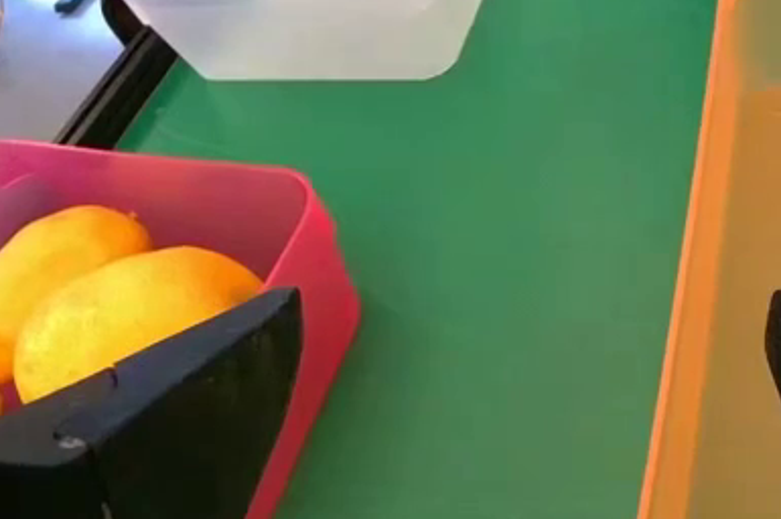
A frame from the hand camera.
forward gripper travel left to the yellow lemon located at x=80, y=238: 14 centimetres
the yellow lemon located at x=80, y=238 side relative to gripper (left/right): Left
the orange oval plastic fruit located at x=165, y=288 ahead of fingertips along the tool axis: 10 centimetres
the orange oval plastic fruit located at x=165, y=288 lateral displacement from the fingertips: 12 centimetres to the left
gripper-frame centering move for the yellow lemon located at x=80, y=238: 17 centimetres to the left; 5 centimetres down
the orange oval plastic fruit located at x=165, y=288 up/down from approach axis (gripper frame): 5 centimetres down
